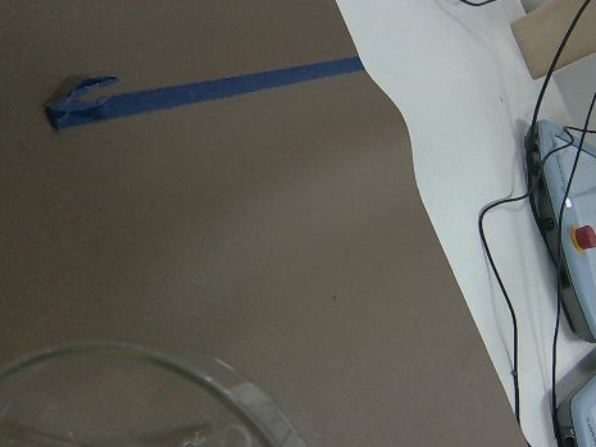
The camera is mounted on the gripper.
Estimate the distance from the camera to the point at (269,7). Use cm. 33.9 cm
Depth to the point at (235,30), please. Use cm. 31.4 cm
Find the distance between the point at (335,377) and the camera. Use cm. 29.3 cm
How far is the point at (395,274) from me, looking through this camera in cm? 35.0 cm
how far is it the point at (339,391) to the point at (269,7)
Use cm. 21.4 cm
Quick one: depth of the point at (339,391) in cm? 29.2 cm
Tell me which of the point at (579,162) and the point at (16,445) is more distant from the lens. the point at (579,162)
